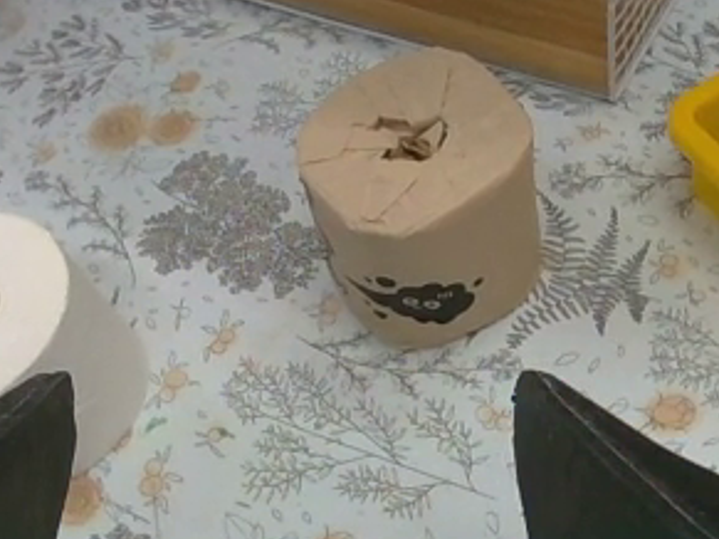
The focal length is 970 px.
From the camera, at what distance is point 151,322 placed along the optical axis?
1.811 feet

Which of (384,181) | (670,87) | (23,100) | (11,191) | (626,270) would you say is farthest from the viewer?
(23,100)

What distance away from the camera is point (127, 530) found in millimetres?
489

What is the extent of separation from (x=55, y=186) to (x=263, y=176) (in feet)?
0.470

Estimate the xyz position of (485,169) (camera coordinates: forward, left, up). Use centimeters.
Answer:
(42.6, -5.4, 4.3)

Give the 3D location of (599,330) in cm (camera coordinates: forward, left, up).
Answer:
(49.6, -12.0, -3.0)

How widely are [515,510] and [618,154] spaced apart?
210 mm

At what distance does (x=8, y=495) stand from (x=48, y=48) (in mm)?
640

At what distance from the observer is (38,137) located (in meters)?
0.650

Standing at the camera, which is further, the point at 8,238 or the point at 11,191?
the point at 11,191

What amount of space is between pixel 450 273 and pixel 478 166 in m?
0.053

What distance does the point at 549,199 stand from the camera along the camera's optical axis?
542mm

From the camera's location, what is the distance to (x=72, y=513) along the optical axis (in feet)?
1.641

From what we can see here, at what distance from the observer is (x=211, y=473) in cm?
49.7

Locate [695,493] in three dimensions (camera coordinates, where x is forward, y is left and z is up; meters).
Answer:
(0.097, -0.033, -0.022)

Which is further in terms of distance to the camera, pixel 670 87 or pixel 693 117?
pixel 670 87

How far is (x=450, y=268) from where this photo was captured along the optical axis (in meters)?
0.449

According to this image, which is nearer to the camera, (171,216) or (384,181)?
(384,181)

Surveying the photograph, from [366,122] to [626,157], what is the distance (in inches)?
6.72

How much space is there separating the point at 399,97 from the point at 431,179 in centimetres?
5.2

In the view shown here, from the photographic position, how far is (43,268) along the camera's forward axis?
45.9 centimetres

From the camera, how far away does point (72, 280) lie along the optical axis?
18.00 inches

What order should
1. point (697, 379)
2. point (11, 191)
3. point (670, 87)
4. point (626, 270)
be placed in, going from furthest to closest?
point (11, 191) > point (670, 87) > point (626, 270) > point (697, 379)
